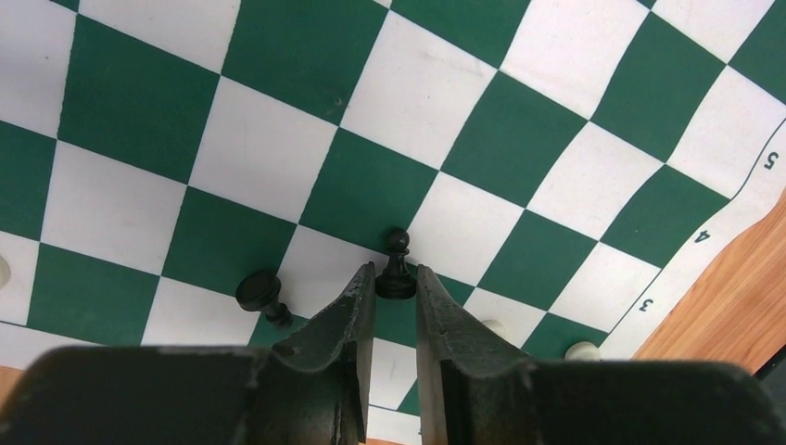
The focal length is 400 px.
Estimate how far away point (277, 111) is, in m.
0.122
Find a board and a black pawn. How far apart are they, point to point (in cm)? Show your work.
Board: at (233, 132), depth ~ 12.3 cm
Black pawn: at (258, 291), depth ~ 13.8 cm
Offset across the image ~ 5.2 cm
Depth offset = 13.8 - 12.3 = 1.5 cm
Distance = sqrt(offset across the image**2 + depth offset**2) = sqrt(5.2**2 + 1.5**2) = 5.4 cm
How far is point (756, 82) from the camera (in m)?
0.139
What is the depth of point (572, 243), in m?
0.158
